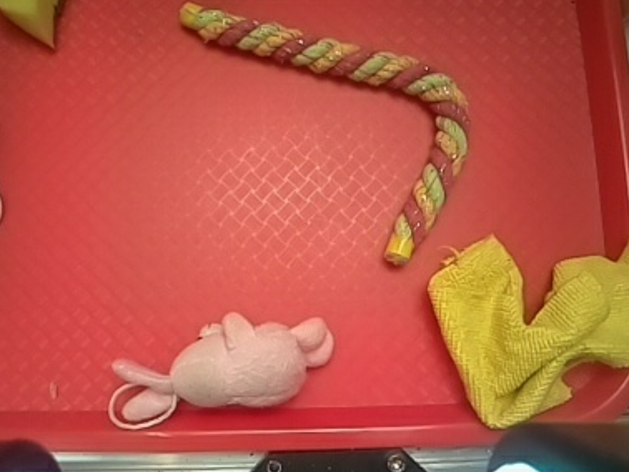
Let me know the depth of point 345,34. 343 millimeters
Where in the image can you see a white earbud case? I can't spot any white earbud case.
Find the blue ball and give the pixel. I don't see any blue ball in this image.
